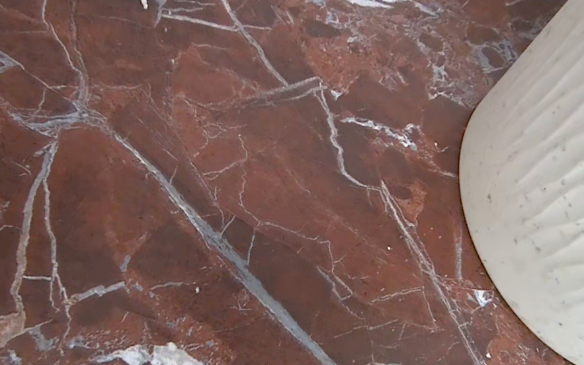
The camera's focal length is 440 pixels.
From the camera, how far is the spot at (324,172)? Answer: I'd say 0.283 metres.
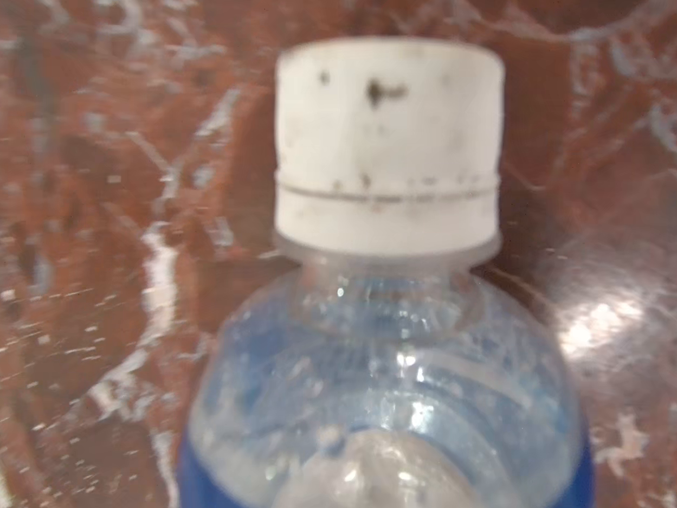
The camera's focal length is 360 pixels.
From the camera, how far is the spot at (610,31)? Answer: I'd say 0.080 metres.
